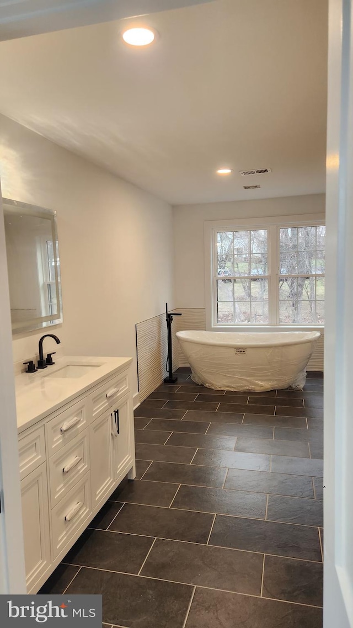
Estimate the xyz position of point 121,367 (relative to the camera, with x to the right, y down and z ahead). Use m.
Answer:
(-0.36, 0.35, 2.69)

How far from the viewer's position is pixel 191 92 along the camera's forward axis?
7.27 feet

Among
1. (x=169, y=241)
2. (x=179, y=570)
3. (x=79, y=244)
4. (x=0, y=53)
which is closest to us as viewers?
(x=0, y=53)

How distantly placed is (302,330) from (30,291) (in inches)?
161

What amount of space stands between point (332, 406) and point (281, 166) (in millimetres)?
3634

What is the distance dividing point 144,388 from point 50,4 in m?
4.15

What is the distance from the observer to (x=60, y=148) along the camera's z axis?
300 centimetres

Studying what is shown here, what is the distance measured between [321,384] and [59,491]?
397 centimetres

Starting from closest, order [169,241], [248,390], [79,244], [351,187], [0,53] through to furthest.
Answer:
[351,187] < [0,53] < [79,244] < [248,390] < [169,241]

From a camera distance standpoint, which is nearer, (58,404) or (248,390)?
(58,404)

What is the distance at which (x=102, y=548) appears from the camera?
2.24 m

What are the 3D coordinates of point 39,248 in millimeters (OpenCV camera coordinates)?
(-902, -436, 2717)

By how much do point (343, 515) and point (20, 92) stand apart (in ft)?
7.64

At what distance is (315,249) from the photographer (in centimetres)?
573

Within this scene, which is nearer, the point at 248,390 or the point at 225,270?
the point at 248,390

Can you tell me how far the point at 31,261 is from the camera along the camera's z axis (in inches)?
103

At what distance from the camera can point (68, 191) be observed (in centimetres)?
311

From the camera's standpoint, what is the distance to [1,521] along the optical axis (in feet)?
3.52

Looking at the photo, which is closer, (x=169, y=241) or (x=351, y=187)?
(x=351, y=187)

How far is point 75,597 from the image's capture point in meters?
1.80

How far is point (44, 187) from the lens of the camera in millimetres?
2795

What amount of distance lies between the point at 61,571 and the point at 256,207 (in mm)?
4939

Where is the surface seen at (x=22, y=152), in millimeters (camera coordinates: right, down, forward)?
(-959, -1003, 2557)
